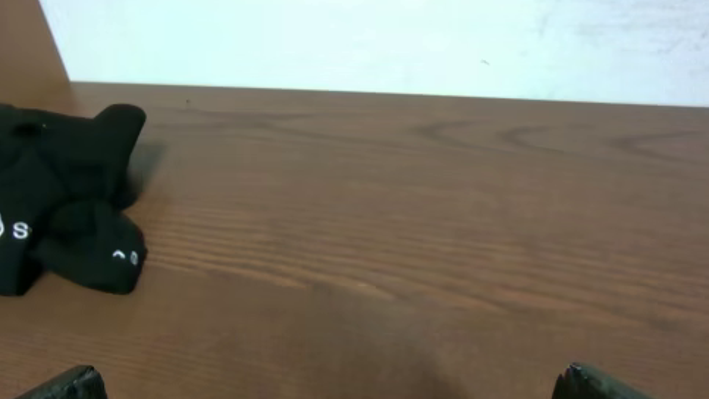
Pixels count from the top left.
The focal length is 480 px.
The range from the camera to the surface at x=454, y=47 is 57.2 cm.
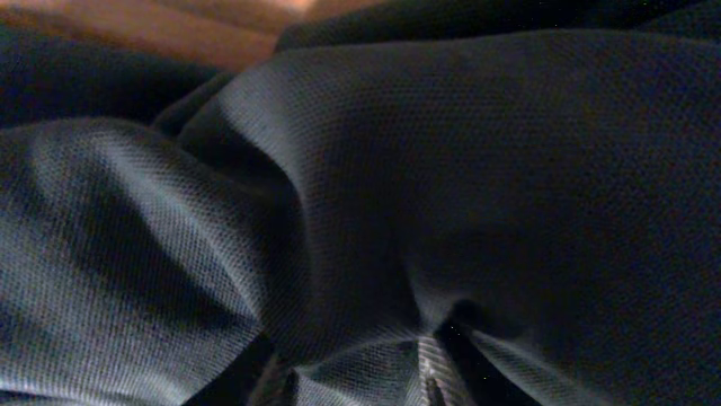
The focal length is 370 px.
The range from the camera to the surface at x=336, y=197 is 7.7 cm.
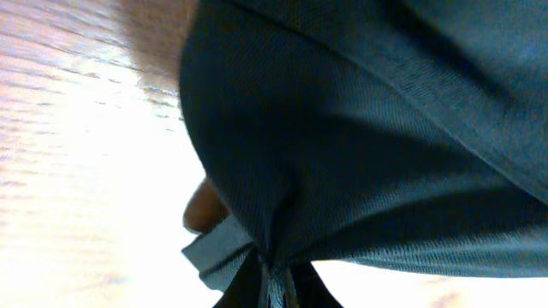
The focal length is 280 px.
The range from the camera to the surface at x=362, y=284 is 18.6 cm.
